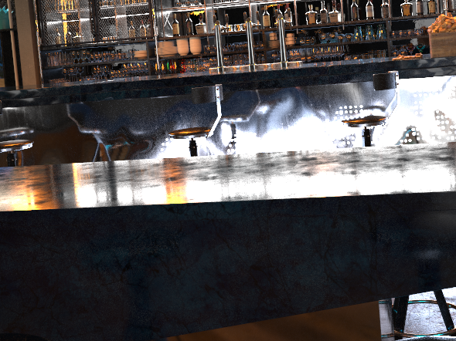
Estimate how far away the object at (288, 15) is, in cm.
849.4
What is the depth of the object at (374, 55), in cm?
825.7
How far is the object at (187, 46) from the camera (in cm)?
858.6
